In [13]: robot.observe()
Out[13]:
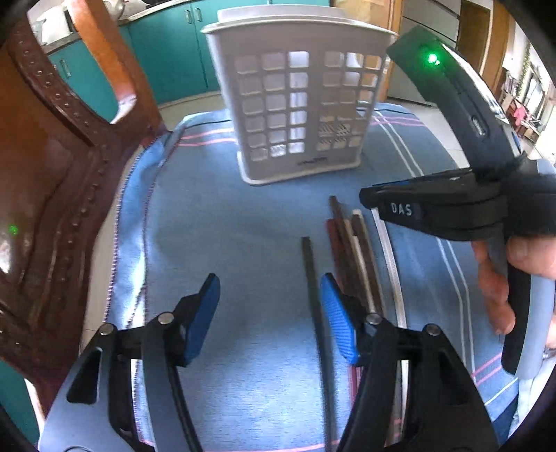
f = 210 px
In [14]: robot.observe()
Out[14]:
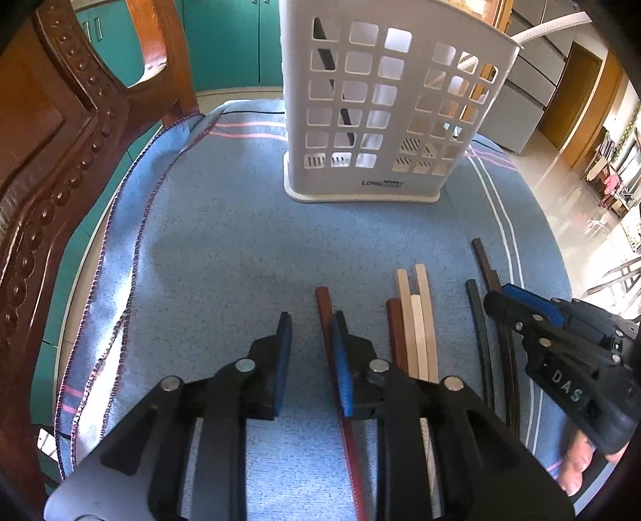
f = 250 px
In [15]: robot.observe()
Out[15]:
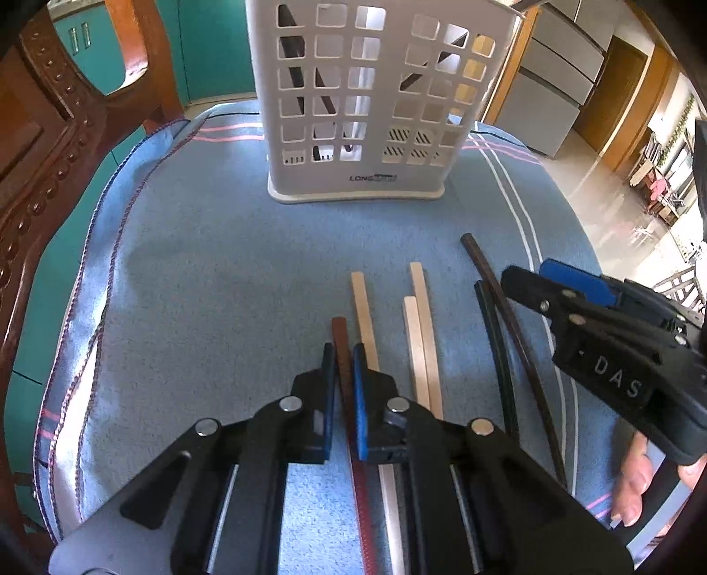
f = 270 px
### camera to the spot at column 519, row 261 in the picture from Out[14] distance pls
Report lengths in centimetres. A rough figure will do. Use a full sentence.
Relative to the camera, the spot at column 519, row 261 in the picture from Out[14] sits at a depth of 16 centimetres.

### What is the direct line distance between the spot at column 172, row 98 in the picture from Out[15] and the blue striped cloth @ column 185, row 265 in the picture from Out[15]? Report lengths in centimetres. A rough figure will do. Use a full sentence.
Taking depth into account, the spot at column 172, row 98 in the picture from Out[15] and the blue striped cloth @ column 185, row 265 in the picture from Out[15] are 18 centimetres apart.

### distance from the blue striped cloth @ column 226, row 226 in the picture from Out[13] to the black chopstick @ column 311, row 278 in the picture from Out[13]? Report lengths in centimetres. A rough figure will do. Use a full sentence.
The Euclidean distance from the blue striped cloth @ column 226, row 226 in the picture from Out[13] to the black chopstick @ column 311, row 278 in the picture from Out[13] measures 9 centimetres.

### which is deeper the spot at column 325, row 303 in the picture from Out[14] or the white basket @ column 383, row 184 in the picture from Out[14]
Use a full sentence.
Comparing the white basket @ column 383, row 184 in the picture from Out[14] and the spot at column 325, row 303 in the picture from Out[14], the more distant object is the white basket @ column 383, row 184 in the picture from Out[14].

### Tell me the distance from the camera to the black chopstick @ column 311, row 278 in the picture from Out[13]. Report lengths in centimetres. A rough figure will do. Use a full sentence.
The black chopstick @ column 311, row 278 in the picture from Out[13] appears at a camera distance of 17 centimetres.

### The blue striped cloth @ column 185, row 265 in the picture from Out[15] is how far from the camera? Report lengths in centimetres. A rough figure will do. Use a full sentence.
The camera sees the blue striped cloth @ column 185, row 265 in the picture from Out[15] at a depth of 14 centimetres.

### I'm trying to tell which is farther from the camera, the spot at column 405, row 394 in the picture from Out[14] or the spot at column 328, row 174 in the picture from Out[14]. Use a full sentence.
Of the spot at column 405, row 394 in the picture from Out[14] and the spot at column 328, row 174 in the picture from Out[14], the one sitting further away is the spot at column 328, row 174 in the picture from Out[14].

